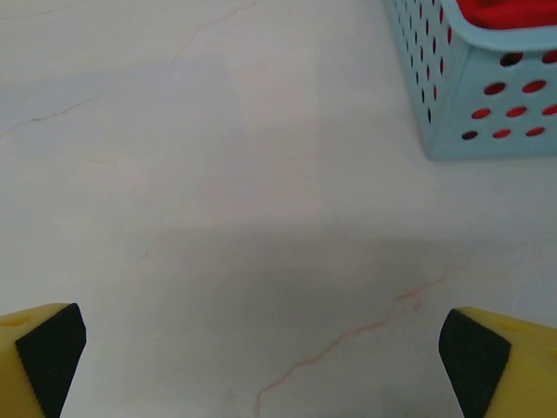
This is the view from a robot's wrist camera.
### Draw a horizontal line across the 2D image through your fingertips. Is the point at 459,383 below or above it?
below

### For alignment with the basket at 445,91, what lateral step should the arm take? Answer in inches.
3.2 inches to the right

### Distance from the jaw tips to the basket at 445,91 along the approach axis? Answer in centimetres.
9.8 centimetres

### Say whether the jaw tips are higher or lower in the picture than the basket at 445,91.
lower

